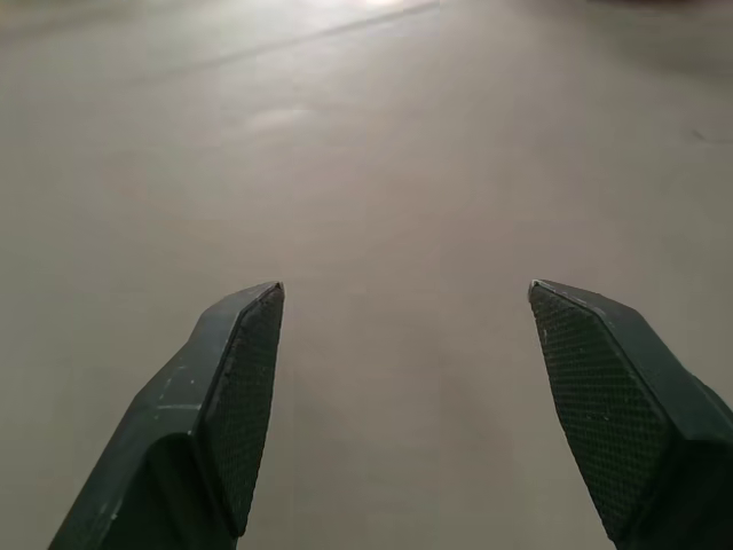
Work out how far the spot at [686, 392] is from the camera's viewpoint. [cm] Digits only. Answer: 6.0
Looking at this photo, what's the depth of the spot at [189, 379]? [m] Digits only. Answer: 0.063
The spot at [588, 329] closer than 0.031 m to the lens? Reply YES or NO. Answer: NO
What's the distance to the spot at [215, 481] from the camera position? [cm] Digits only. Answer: 6.1
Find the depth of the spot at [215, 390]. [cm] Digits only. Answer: 6.2
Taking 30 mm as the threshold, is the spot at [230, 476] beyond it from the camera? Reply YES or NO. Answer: YES
